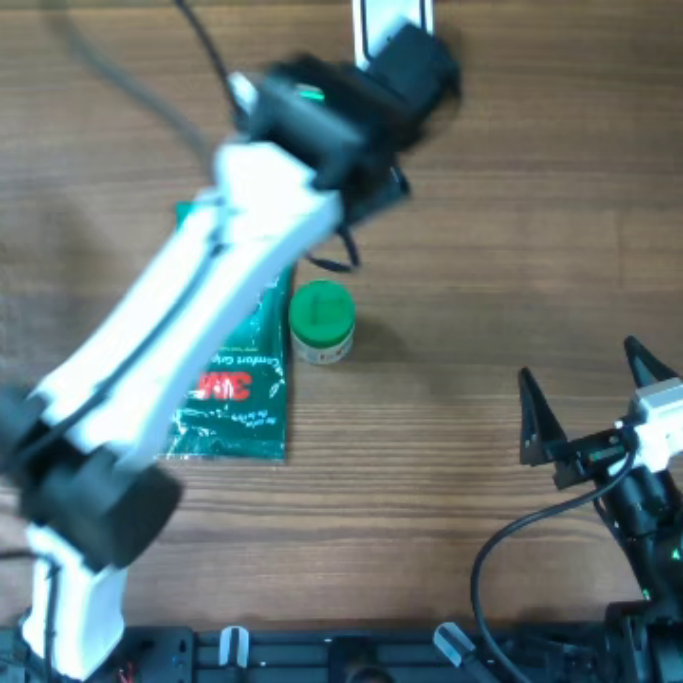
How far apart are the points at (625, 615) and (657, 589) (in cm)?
3.4
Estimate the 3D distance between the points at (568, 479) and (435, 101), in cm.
32.2
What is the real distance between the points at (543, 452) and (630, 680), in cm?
17.9
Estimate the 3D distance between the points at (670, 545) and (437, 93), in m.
0.350
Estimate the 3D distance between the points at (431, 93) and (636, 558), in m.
0.387
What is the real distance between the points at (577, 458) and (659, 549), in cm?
8.8
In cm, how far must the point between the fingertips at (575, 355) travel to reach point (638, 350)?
5.1
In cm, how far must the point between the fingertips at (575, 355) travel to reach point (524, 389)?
5.5
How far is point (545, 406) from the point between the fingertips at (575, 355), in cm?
6.9
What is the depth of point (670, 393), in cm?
70.5
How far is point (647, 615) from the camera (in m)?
0.645
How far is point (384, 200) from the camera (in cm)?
66.7
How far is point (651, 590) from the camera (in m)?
0.660
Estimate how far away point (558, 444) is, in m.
0.676
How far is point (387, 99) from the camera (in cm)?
54.1
